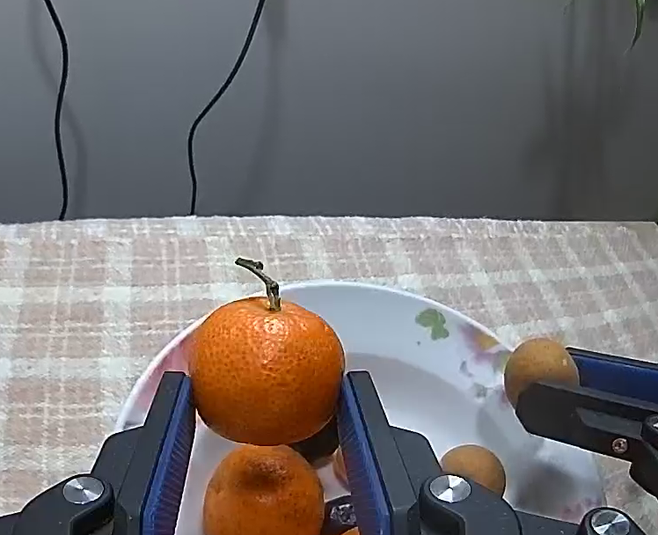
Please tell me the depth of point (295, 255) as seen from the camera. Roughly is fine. 27 centimeters
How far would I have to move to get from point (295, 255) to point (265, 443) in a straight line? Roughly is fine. 16 centimeters
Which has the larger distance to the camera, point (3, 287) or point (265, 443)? point (3, 287)
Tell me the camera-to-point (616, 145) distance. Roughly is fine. 61 centimeters
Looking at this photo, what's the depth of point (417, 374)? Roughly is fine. 21 centimeters
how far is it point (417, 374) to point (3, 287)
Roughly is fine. 18 centimeters
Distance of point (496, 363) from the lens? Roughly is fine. 21 centimeters
